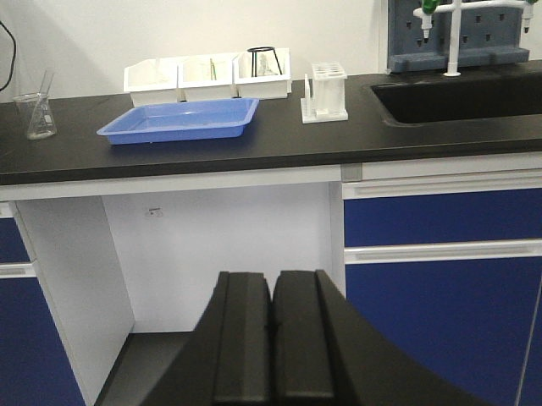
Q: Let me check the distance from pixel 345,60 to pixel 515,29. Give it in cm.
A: 51 centimeters.
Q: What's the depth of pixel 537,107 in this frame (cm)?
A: 118 centimeters.
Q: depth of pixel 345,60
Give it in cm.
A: 137 centimeters.
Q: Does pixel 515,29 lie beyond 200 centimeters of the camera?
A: No.
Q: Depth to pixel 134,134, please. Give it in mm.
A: 858 millimeters.
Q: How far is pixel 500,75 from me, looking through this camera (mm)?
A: 1167 millimeters.
